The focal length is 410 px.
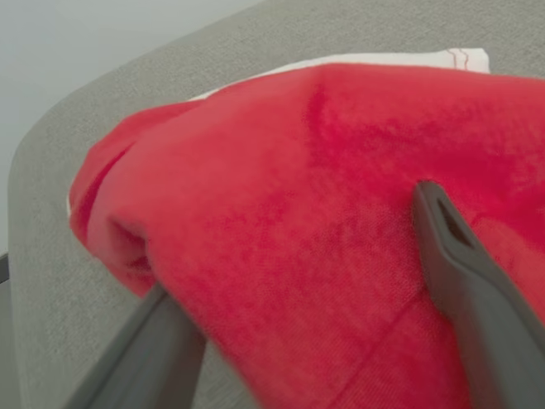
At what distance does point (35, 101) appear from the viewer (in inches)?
23.70

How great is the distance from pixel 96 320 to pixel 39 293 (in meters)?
0.045

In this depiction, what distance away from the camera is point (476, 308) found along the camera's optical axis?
0.070 meters

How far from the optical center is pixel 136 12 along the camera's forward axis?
0.584 m

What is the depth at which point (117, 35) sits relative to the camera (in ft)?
1.946

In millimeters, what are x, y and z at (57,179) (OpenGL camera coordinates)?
(-138, 16, -277)

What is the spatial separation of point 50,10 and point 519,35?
0.546 metres

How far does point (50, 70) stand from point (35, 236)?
0.427 metres

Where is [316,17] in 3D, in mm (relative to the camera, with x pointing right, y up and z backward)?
(33, 140, -306)

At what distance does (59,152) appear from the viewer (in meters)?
0.299

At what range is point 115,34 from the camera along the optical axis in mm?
591

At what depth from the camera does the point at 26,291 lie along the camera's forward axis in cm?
22.0

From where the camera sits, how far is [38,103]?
0.604 meters

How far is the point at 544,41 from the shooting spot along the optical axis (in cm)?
22.4

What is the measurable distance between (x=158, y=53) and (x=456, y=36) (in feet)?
0.784

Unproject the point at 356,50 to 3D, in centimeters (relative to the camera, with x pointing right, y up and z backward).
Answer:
(5.5, 10.1, -26.4)
